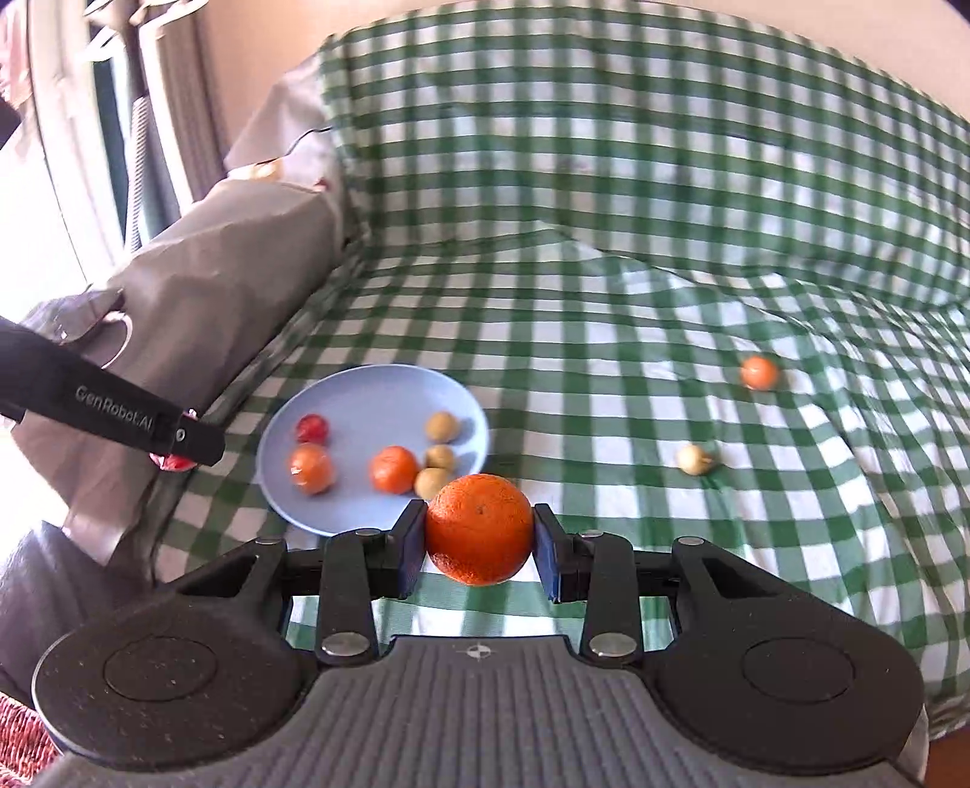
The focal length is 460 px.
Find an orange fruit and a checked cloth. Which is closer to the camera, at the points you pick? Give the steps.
Orange fruit: pixel (479, 520), depth ≈ 12.4 cm
Checked cloth: pixel (604, 203), depth ≈ 60.9 cm
Comparison: 12.4 < 60.9
Answer: orange fruit
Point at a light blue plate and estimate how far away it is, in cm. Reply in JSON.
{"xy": [379, 406], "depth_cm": 41.8}
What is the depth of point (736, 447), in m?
0.37
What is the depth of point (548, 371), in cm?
46.0
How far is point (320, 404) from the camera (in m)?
0.41
